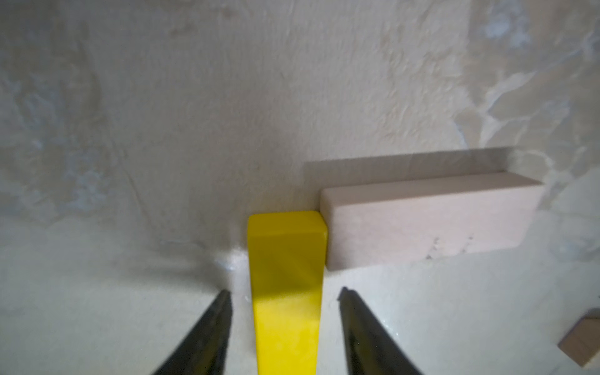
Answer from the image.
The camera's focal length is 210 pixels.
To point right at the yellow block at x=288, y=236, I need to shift 0.2cm left and 3.8cm up.
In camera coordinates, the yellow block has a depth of 7.6cm.
